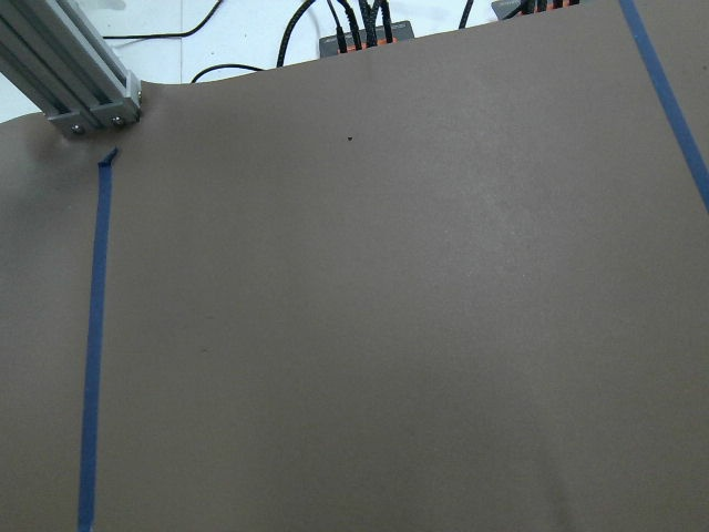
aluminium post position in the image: (79, 79)
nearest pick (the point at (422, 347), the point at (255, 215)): the point at (422, 347)
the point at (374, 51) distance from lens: 39.4 cm
